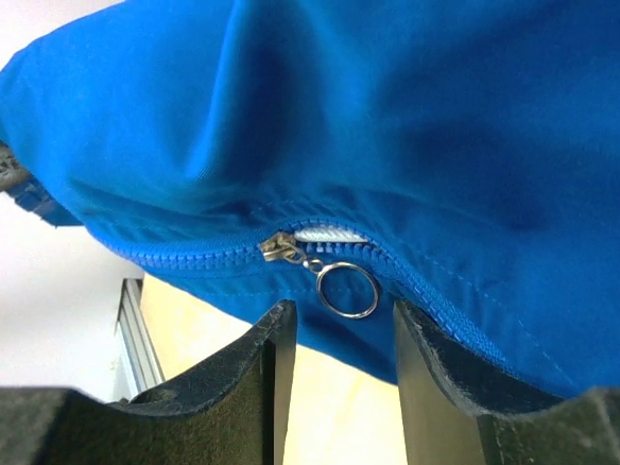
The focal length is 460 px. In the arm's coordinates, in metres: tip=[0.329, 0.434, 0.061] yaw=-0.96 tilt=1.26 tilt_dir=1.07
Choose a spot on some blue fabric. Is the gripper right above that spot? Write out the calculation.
Blue fabric: at (541, 140)
Going straight down, the gripper lands at: (344, 309)
Error right in the picture ≈ 0.079 m
Error up in the picture ≈ 0.028 m
Picture right, in the arm's axes = (cos(yaw), sin(yaw)) = (cos(-0.96), sin(-0.96)) = (0.574, -0.819)
Picture up, in the arm's axes = (-sin(yaw), cos(yaw)) = (0.819, 0.574)
Move = error right × picture right + error up × picture up = 0.079 × (0.574, -0.819) + 0.028 × (0.819, 0.574) = (0.068, -0.049) m
Goal = tip + move = (0.329, 0.434) + (0.068, -0.049) = (0.397, 0.385) m
Length of the move = √(0.068² + (-0.049)²) = 0.084 m
Lined up (within 0.02 m)? 0.084 ≥ 0.02, so no
